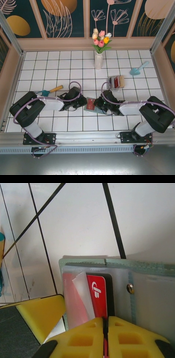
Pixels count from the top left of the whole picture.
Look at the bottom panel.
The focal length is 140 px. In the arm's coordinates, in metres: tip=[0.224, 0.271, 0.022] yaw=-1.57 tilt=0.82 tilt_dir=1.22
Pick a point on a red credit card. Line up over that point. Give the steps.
Red credit card: pixel (97, 292)
Spot straight below the gripper: (117, 318)
Gap right in the image ≈ -0.008 m
Gap up in the image ≈ 0.021 m
Image right, in the arm's axes = (cos(yaw), sin(yaw)) = (cos(-1.57), sin(-1.57)) = (0.001, -1.000)
Image up, in the arm's axes = (-sin(yaw), cos(yaw)) = (1.000, 0.001)
Move = gap right · image right + gap up · image up = -0.008 · (0.001, -1.000) + 0.021 · (1.000, 0.001) = (0.021, 0.008) m
New position = tip + move = (0.224, 0.271) + (0.021, 0.008) = (0.245, 0.279) m
Distance to move = √(0.021² + 0.008²) = 0.022 m
Already lined up (within 0.02 m)? 0.022 ≥ 0.02, so no
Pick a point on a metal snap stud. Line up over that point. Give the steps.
Metal snap stud: pixel (131, 288)
Spot straight below the gripper: (117, 318)
Gap right in the image ≈ 0.013 m
Gap up in the image ≈ 0.026 m
Image right, in the arm's axes = (cos(yaw), sin(yaw)) = (cos(-1.57), sin(-1.57)) = (0.001, -1.000)
Image up, in the arm's axes = (-sin(yaw), cos(yaw)) = (1.000, 0.001)
Move = gap right · image right + gap up · image up = 0.013 · (0.001, -1.000) + 0.026 · (1.000, 0.001) = (0.026, -0.013) m
New position = tip + move = (0.224, 0.271) + (0.026, -0.013) = (0.250, 0.258) m
Distance to move = √(0.026² + (-0.013)²) = 0.029 m
Already lined up (within 0.02 m)? 0.029 ≥ 0.02, so no
